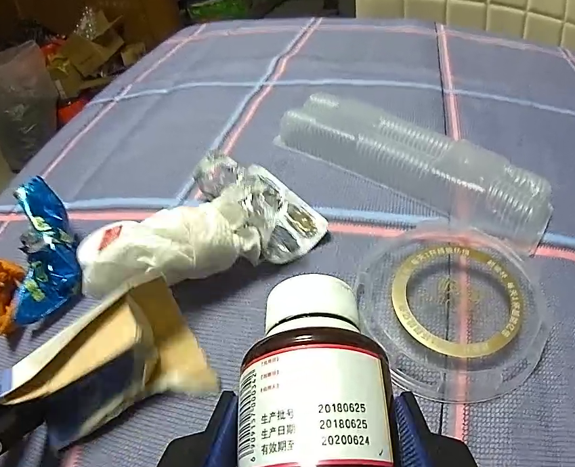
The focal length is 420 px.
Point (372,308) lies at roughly 6.8 in from the camera.
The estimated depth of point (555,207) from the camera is 8.0 in.
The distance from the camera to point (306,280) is 5.0 in.
